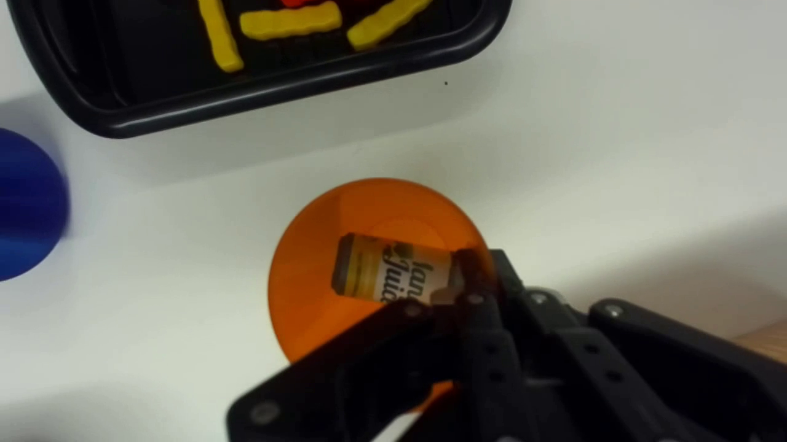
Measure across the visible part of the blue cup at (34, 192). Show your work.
Physical size ≈ 6.7 cm
Edge pixels: (34, 143), (34, 266)
Size in pixels = 266 - 143 = 123 px
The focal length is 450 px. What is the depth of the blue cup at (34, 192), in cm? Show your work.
Depth = focal length · physical size / size in pixels = 450 · 6.7 / 123 = 24.5 cm
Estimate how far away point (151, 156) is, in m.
0.258
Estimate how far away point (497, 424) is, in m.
0.074
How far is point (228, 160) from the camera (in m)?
0.256
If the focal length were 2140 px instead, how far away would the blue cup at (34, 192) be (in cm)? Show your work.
Depth = focal length · physical size / size in pixels = 2140 · 6.7 / 123 = 116.6 cm
